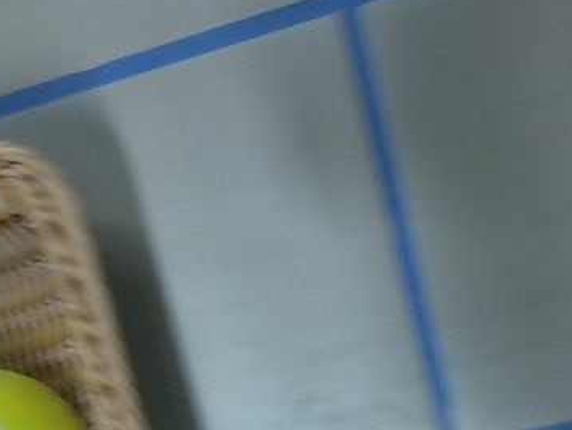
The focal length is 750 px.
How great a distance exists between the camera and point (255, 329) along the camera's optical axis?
1.332 feet

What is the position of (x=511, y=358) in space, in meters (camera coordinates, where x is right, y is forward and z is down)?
(0.122, 0.392, 0.078)

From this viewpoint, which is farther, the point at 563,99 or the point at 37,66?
the point at 37,66

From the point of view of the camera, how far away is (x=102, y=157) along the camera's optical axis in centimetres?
40.8

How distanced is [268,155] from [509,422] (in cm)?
19.6

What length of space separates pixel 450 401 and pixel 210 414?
0.437 ft

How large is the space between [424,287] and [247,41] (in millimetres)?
158

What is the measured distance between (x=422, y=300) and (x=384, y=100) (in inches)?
4.23

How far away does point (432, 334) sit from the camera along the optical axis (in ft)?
1.30

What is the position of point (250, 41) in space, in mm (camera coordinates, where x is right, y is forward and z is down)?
(-18, 395, -89)

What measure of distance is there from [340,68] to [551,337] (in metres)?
0.18

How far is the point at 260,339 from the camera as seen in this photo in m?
0.41

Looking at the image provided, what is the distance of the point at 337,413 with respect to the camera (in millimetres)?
404

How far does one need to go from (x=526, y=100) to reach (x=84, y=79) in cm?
22.9

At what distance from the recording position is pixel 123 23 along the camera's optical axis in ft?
1.32

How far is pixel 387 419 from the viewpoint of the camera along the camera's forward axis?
40.1cm

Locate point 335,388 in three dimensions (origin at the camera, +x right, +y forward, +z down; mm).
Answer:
(27, 403, 96)

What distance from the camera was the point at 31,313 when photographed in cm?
40.9

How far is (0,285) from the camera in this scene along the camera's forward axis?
1.339 feet
